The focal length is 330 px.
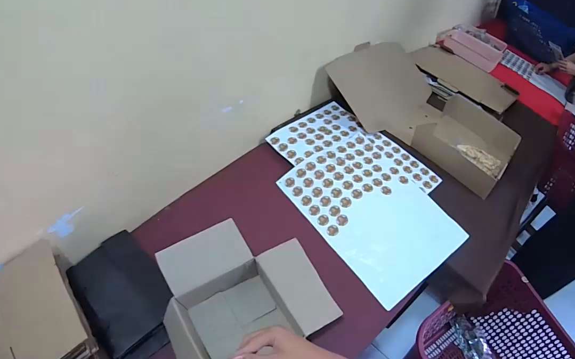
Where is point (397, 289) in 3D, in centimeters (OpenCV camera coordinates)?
(26.5, 26.4, 72.4)

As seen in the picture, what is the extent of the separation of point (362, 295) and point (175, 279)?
0.429 m

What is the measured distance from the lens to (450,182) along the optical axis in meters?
0.909

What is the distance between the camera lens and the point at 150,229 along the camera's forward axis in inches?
33.66

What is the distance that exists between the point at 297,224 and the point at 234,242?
0.242m

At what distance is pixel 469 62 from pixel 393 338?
1.449 m

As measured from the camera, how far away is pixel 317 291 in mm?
642

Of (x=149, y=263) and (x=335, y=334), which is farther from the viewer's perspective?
(x=149, y=263)

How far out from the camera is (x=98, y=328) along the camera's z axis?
2.027 feet

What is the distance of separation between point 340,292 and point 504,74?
5.050 ft

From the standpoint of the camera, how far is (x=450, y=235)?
0.782 metres

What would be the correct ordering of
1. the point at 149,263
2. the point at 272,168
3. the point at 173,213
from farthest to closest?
1. the point at 272,168
2. the point at 173,213
3. the point at 149,263

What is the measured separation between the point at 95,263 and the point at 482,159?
3.992ft

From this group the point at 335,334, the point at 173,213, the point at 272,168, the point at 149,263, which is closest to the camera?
the point at 335,334

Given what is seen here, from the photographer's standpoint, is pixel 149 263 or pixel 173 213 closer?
pixel 149 263

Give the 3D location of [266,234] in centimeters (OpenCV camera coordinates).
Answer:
(-5.5, 14.3, 84.4)

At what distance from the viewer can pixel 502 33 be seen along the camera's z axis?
180.8cm

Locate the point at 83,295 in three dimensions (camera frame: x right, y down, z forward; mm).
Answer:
(-522, 285, 672)

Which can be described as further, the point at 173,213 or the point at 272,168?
the point at 272,168

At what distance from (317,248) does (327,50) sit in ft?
2.298

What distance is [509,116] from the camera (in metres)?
1.192

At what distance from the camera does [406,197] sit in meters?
0.874

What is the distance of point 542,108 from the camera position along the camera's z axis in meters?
1.263
